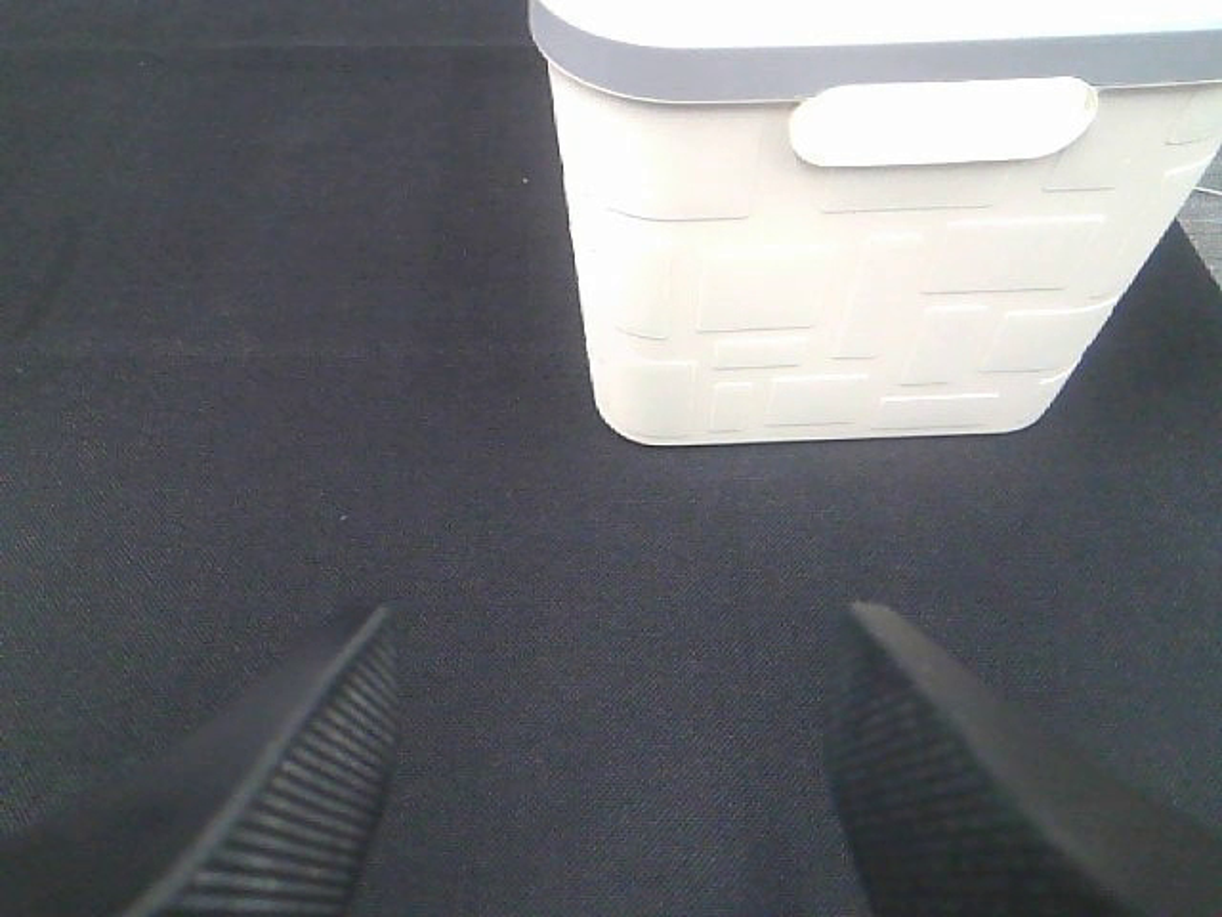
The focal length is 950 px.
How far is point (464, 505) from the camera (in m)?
0.431
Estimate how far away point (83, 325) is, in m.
0.493
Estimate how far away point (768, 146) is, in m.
0.300
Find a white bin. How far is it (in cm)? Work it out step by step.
Position in the image: (858, 249)
Edge pixels: (569, 223), (1171, 223)
Span in pixels = 1171 - 569 = 602 px
Real span ≈ 21.2 cm
Distance = focal length · real span / span in pixels = 950 · 21.2 / 602 = 33.5 cm
